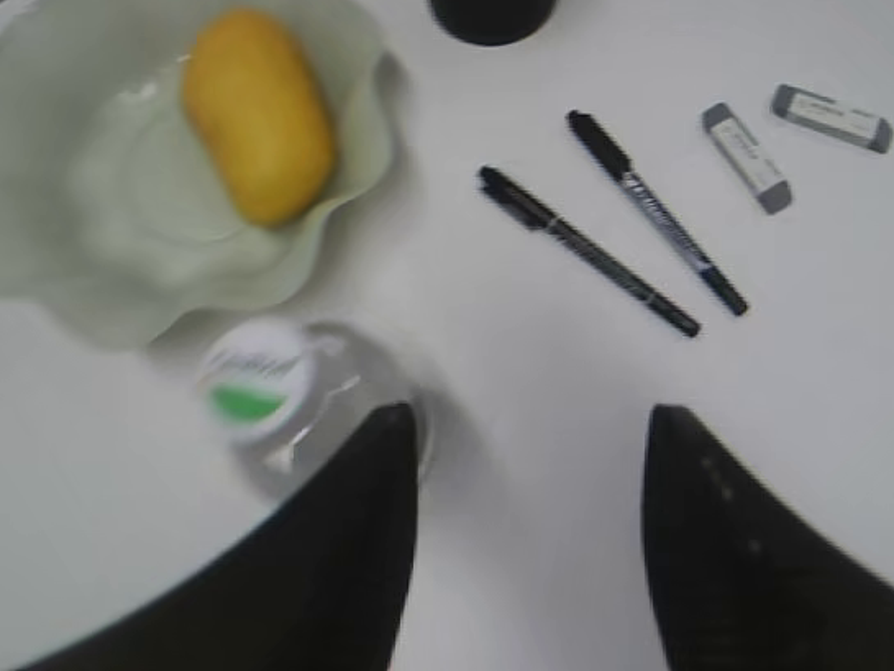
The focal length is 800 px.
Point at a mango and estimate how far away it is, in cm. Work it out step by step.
Position in the image: (255, 105)
Edge pixels: (211, 21), (309, 205)
Span in the image = sqrt((309 - 211)**2 + (205 - 21)**2) = 208 px
Physical span ~ 10.4 cm
Distance = focal length * physical span / span in the image = 800 * 10.4 / 208 = 40.0 cm
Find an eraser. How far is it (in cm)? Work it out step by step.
Position in the image: (725, 128)
Edge pixels: (711, 109), (784, 207)
Span in the image = sqrt((784 - 711)**2 + (207 - 109)**2) = 122 px
Physical span ~ 6.4 cm
Distance = focal length * physical span / span in the image = 800 * 6.4 / 122 = 42.0 cm
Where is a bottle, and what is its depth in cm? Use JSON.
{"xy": [287, 391], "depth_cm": 21.7}
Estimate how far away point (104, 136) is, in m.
0.435
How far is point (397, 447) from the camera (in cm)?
10.3
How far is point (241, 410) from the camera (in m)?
0.215
